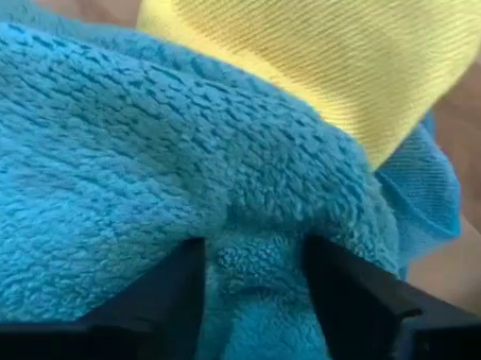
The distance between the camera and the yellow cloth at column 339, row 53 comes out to 4.8 inches.
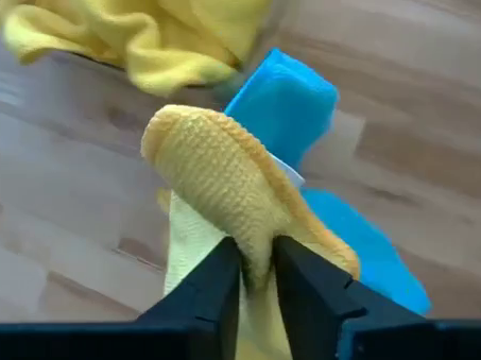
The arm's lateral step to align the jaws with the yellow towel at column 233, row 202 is 0.4 inches to the left.
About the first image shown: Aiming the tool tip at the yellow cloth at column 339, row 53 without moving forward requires 1.1 inches to the right and 2.3 inches up.
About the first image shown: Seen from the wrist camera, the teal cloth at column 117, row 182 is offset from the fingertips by 1.6 inches to the left.
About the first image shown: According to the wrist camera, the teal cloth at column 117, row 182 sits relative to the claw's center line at 1.0 inches up.
